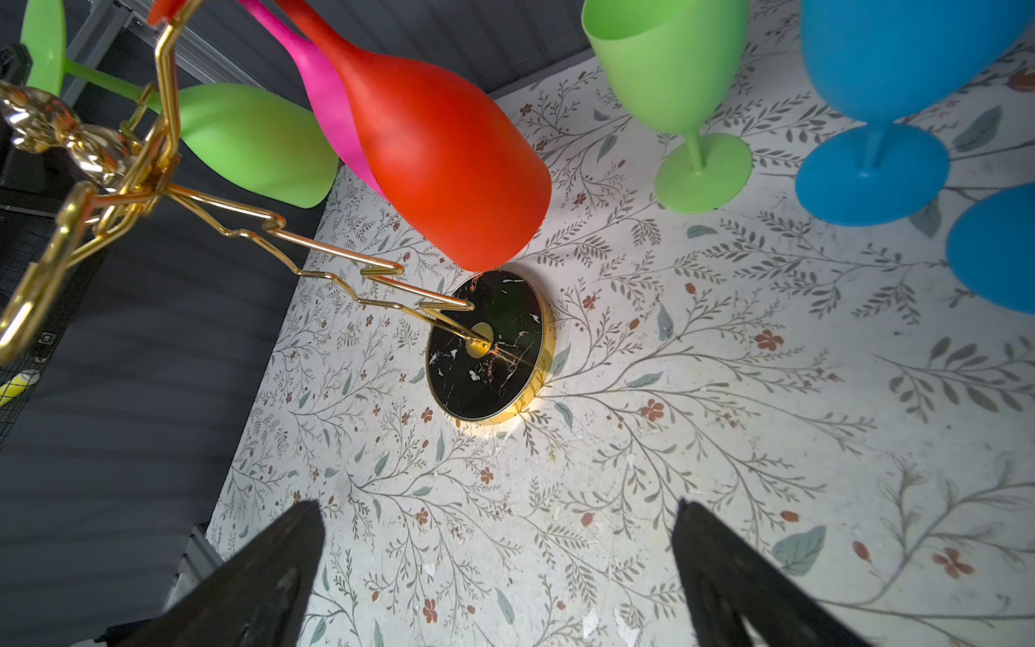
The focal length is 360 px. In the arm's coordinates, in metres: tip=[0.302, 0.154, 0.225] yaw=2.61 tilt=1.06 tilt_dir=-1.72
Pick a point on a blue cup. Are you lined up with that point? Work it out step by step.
Blue cup: at (892, 55)
Going straight down, the gripper lands at: (665, 515)
Error right in the picture ≈ 0.148 m
Error up in the picture ≈ 0.155 m
Picture right, in the arm's axes = (cos(yaw), sin(yaw)) = (cos(2.61), sin(2.61)) = (-0.862, 0.507)
Picture up, in the arm's axes = (-sin(yaw), cos(yaw)) = (-0.507, -0.862)
Move = error right × picture right + error up × picture up = 0.148 × (-0.862, 0.507) + 0.155 × (-0.507, -0.862) = (-0.206, -0.059) m
New position = tip + move = (0.302, 0.154) + (-0.206, -0.059) = (0.096, 0.095) m
Distance to move = √((-0.206)² + (-0.059)²) = 0.214 m
Lined up (within 0.02 m)? 0.214 ≥ 0.02, so no
